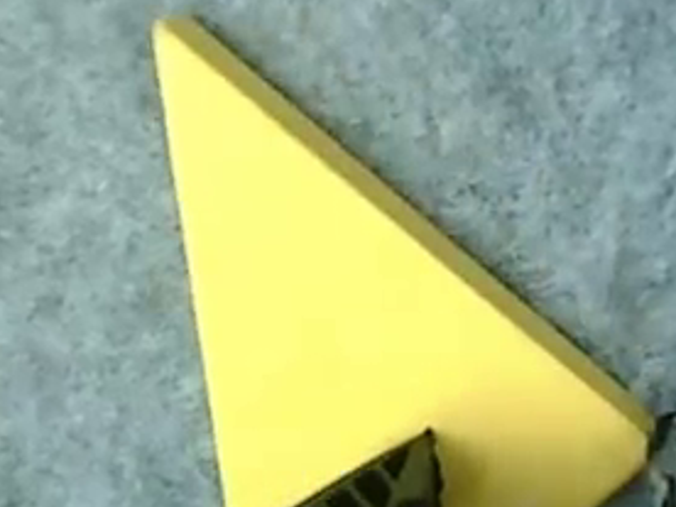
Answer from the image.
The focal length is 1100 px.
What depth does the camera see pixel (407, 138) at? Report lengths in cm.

11

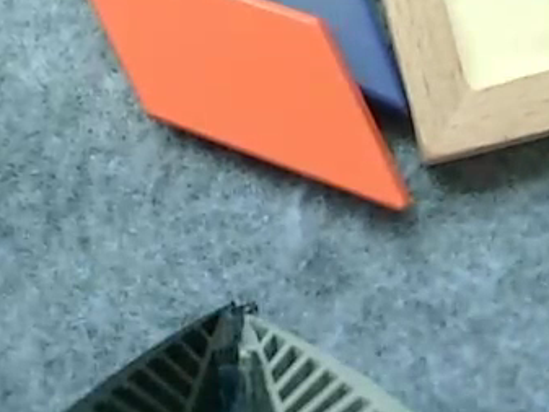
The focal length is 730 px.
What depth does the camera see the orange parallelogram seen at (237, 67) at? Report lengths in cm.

12

